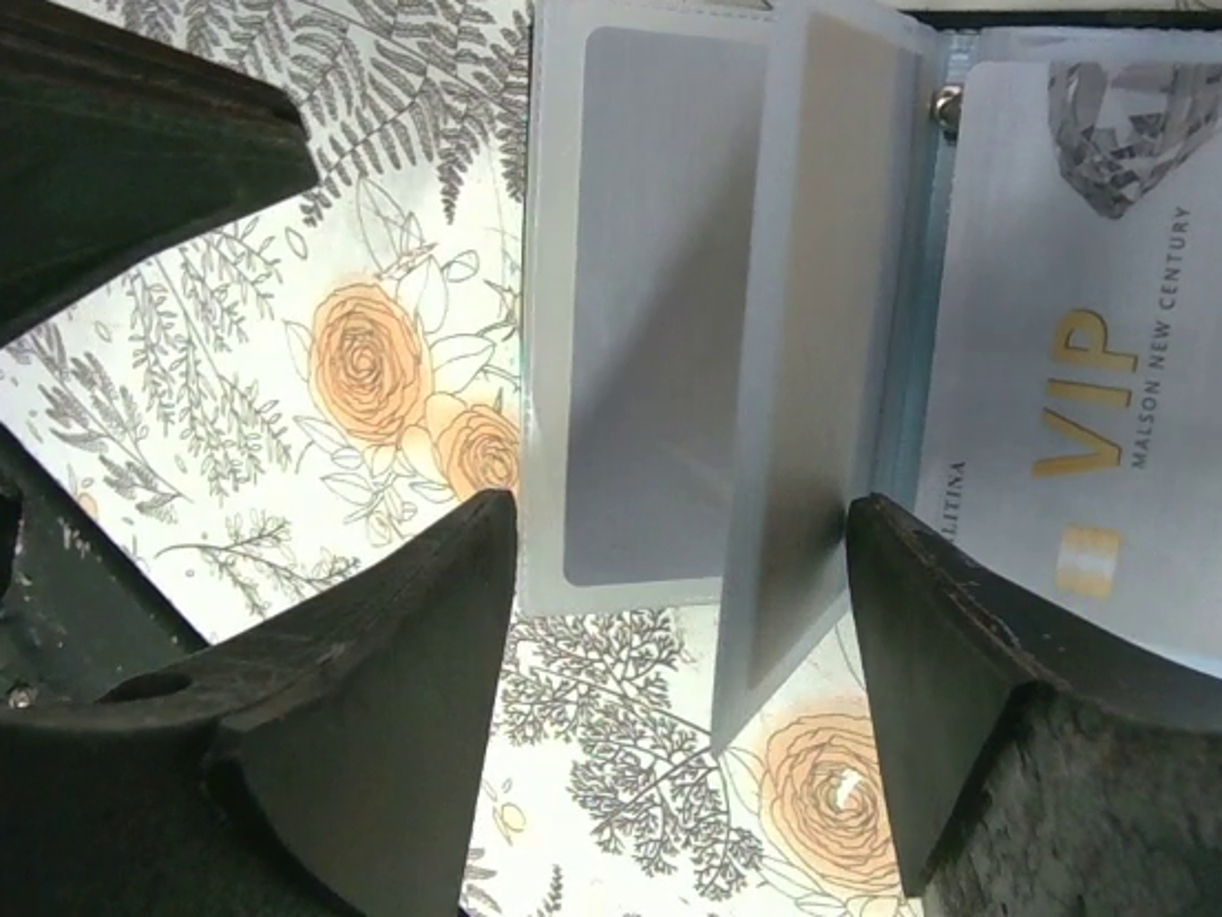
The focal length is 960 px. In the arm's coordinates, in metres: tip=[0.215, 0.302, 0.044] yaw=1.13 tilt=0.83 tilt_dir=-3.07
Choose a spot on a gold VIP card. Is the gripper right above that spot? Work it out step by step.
Gold VIP card: at (1161, 177)
Where the gripper would land: (694, 507)
Gap right in the picture ≈ 0.062 m
Gap up in the picture ≈ 0.050 m
Picture right, in the arm's axes = (cos(yaw), sin(yaw)) = (cos(1.13), sin(1.13)) = (0.427, 0.904)
Picture up, in the arm's axes = (-sin(yaw), cos(yaw)) = (-0.904, 0.427)
Move = gap right · picture right + gap up · picture up = 0.062 · (0.427, 0.904) + 0.050 · (-0.904, 0.427) = (-0.019, 0.077) m
Goal = tip + move = (0.215, 0.302) + (-0.019, 0.077) = (0.196, 0.379) m
Length of the move = √((-0.019)² + 0.077²) = 0.079 m
Lined up (within 0.02 m)? 0.079 ≥ 0.02, so no
